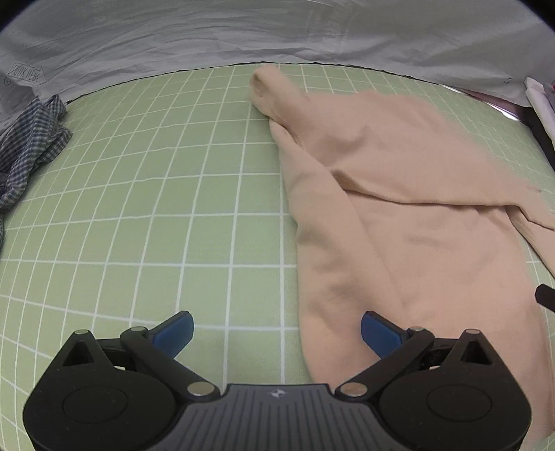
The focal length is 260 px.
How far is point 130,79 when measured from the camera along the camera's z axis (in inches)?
14.25

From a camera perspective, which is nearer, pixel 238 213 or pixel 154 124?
pixel 238 213

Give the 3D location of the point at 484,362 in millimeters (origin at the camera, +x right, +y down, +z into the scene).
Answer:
(74, 39, 64)

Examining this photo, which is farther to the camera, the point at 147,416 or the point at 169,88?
the point at 169,88

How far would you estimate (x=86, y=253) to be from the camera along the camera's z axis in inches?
7.65

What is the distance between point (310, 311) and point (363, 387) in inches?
4.19

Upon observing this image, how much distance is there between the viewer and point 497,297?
0.174 metres

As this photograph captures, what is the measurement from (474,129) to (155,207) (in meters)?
0.486

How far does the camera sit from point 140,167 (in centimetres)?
24.2

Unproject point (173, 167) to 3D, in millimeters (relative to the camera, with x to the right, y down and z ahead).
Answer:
(-105, -88, 240)

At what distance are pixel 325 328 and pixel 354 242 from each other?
2.33 inches

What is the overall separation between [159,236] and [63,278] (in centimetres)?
11.1

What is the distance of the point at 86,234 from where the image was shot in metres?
0.204

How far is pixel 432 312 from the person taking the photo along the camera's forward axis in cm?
17.0

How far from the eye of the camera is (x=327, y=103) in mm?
294

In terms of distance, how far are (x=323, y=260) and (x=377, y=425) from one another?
13.4 centimetres

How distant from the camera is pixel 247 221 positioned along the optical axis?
8.24 inches

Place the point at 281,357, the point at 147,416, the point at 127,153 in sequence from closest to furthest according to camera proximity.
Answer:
the point at 147,416 → the point at 281,357 → the point at 127,153

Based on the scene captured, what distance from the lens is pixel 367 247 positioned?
6.54 inches

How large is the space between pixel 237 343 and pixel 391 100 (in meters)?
0.382

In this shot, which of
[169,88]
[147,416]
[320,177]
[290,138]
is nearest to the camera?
[147,416]

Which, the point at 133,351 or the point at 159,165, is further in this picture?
the point at 159,165

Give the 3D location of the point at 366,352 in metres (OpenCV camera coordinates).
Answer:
(0.055, 0.061, 0.145)
